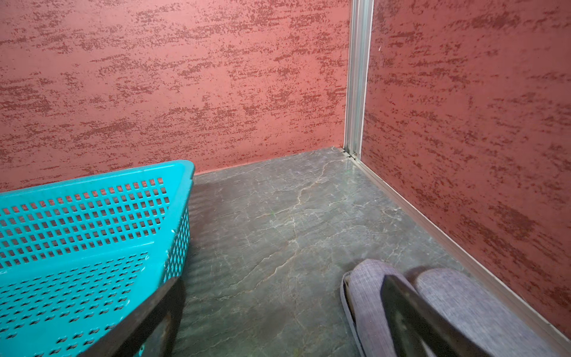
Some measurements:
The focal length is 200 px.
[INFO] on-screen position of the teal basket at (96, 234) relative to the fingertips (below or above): above
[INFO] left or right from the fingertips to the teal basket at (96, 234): left
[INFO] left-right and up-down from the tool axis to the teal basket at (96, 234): 26.3 cm left, 10.8 cm down
